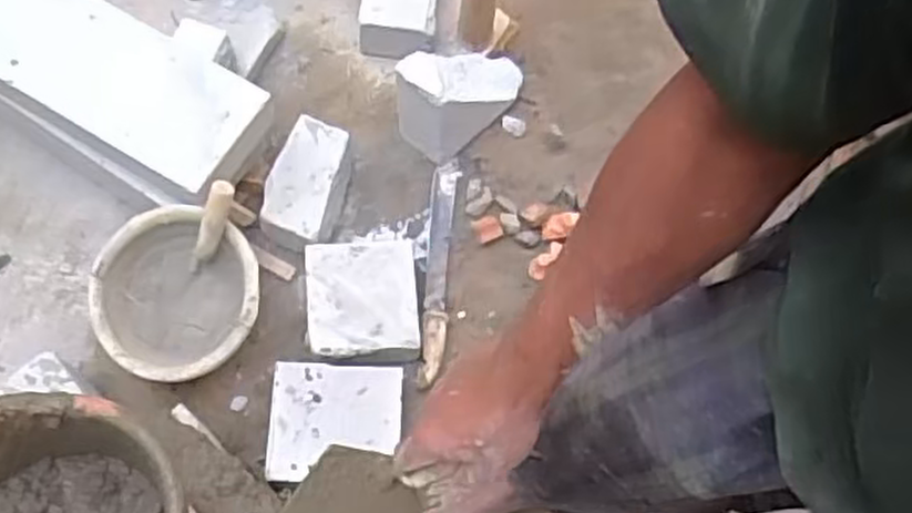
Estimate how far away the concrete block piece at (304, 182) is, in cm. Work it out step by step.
Edges: (331, 125), (283, 245)
True span ≈ 22.3 cm
Apparent span = √((331 - 283)² + (245 - 125)²) = 129 px
Focal length ≈ 870 px
Depth = focal length × true span / apparent span = 870 × 22.3 / 129 = 150.4 cm
